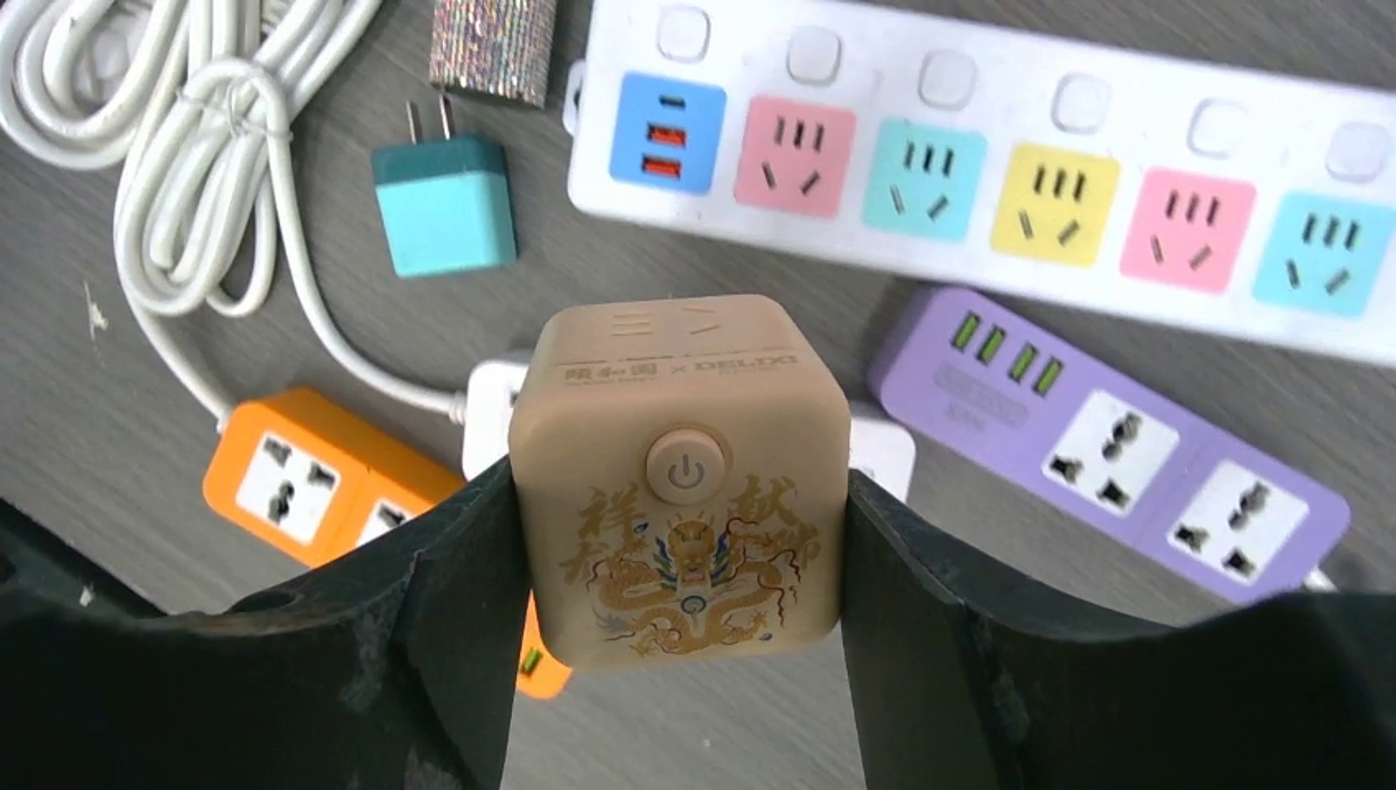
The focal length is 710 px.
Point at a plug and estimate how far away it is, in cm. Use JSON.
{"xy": [438, 176], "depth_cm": 24.2}
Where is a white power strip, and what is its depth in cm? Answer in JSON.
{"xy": [1151, 188], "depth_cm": 22.0}
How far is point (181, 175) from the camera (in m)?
0.247
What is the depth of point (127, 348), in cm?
29.4
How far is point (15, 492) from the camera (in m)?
0.312
